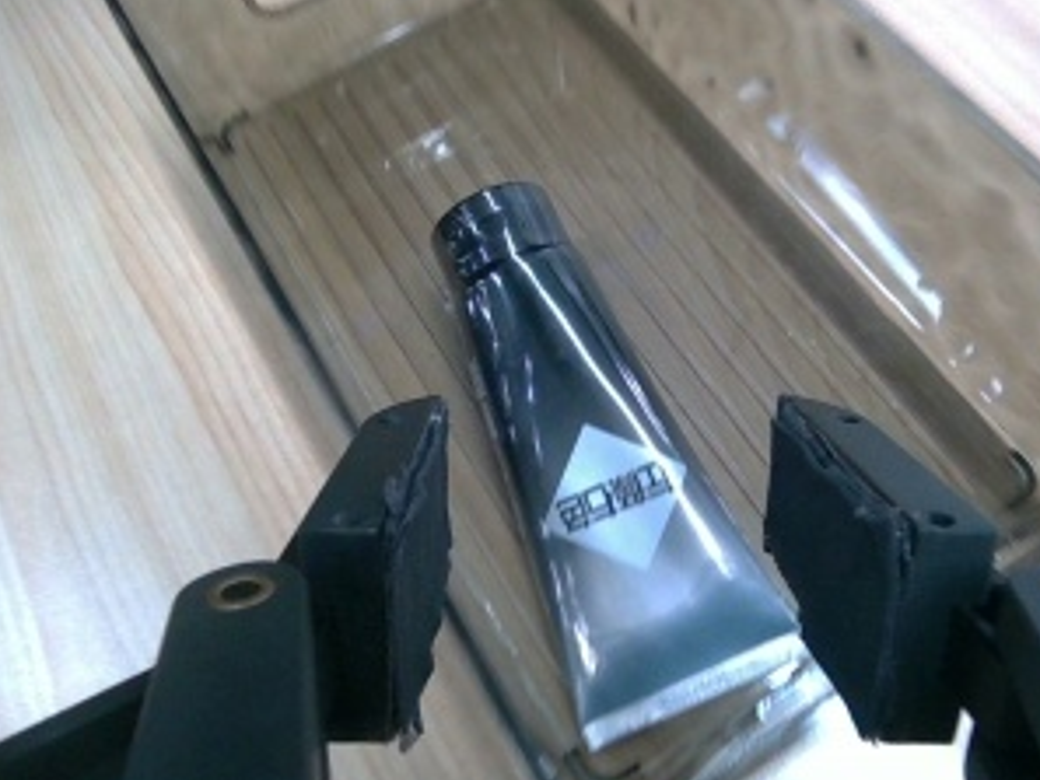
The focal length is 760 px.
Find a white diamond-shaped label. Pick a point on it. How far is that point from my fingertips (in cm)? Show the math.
Where the fingertips would meet: pixel (605, 456), depth ≈ 11.2 cm
White diamond-shaped label: pixel (614, 498), depth ≈ 19.0 cm
Ahead = object depth − fingertip depth = 19.0 − 11.2 = 7.8 cm
Right of the fingertips ≈ 0.9 cm
Down from the fingertips ≈ 1.5 cm
Total distance = √(ahead² + right² + down²) = √(7.8² + 0.9² + 1.5²) = 8.0 cm
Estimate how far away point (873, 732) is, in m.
0.076
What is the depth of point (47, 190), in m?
0.274
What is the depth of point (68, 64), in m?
0.296
